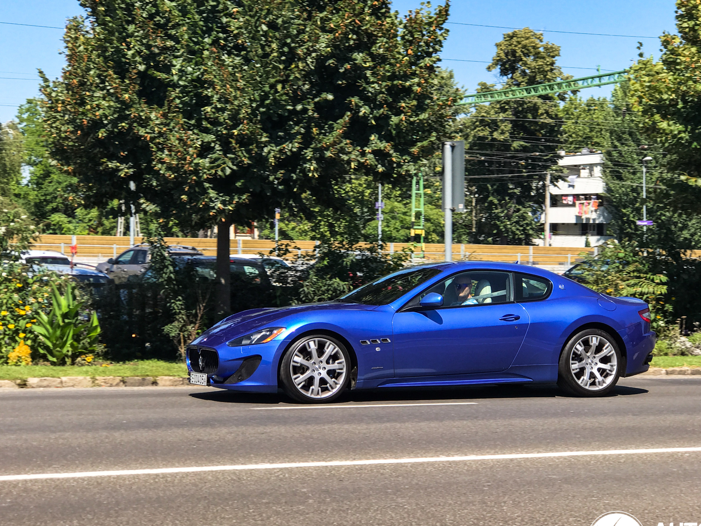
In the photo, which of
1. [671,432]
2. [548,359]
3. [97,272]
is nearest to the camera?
[671,432]

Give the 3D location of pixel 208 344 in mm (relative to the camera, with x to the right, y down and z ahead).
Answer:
(-1534, 879, 9688)

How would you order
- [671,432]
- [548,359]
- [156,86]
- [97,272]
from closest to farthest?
1. [671,432]
2. [548,359]
3. [156,86]
4. [97,272]

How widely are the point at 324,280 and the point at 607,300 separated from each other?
6361 millimetres

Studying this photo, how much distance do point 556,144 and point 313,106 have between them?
59.9 metres

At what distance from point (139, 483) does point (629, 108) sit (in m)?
67.4

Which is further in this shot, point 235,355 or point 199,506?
point 235,355

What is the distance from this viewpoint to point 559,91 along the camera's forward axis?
62871mm

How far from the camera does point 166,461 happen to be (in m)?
6.62

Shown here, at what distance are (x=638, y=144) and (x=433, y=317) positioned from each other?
5747cm

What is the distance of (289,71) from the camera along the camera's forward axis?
13.6 m

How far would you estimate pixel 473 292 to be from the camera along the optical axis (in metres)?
10.3

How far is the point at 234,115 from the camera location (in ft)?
43.6

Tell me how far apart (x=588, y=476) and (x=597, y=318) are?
4279mm

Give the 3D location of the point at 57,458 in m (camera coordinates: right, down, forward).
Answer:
(-2.18, 1.45, 6.72)

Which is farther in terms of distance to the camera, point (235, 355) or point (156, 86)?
point (156, 86)

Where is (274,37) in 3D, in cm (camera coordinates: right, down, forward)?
(-115, -342, 1351)

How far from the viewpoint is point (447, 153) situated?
14.7 metres

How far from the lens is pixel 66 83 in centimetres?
1425

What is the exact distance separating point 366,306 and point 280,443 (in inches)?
117

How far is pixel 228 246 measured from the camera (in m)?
15.5

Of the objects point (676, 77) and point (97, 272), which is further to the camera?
point (97, 272)

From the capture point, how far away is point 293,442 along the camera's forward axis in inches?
291
